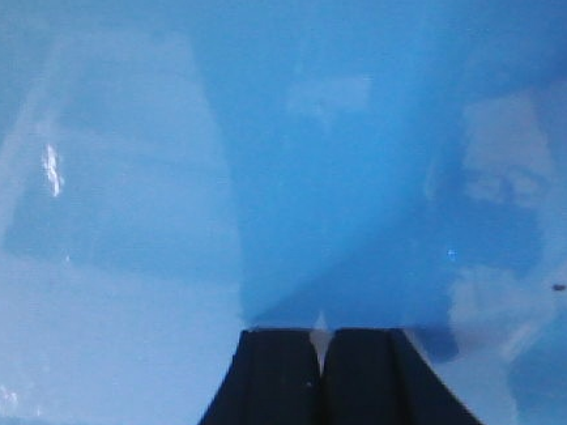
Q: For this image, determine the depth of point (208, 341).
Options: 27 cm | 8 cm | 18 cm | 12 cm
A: 12 cm
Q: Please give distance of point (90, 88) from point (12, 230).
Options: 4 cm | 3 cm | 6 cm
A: 3 cm
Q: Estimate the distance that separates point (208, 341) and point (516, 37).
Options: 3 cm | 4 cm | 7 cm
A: 7 cm
